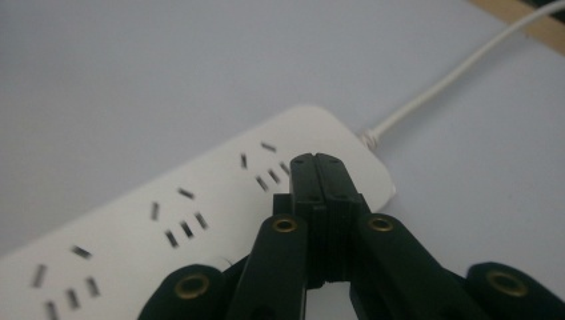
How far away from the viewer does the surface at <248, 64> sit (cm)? 21.3cm.
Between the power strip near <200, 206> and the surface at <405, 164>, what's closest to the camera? The power strip near <200, 206>.
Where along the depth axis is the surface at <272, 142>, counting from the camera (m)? 0.138m.
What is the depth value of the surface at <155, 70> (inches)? 8.0in.
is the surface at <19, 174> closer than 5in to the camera No.
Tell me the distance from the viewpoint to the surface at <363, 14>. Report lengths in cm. 25.8cm.
